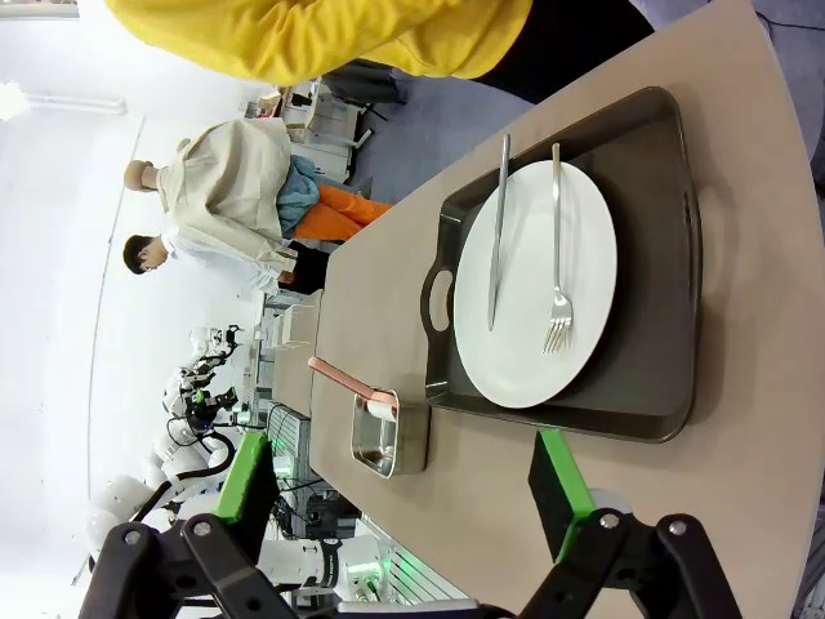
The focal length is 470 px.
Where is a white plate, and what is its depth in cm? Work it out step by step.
Position in the image: (508, 366)
Endpoints: (513, 406), (551, 194)
Apparent size = sqrt((551 - 513)^2 + (406 - 194)^2) = 215 px
Actual size: about 22.1 cm
Depth = focal length * actual size / apparent size = 470 * 22.1 / 215 = 48.3 cm
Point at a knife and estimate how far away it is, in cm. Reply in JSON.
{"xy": [505, 141], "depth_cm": 50.2}
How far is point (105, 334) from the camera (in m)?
3.946
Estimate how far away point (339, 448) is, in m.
1.002
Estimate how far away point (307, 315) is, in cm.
215.1
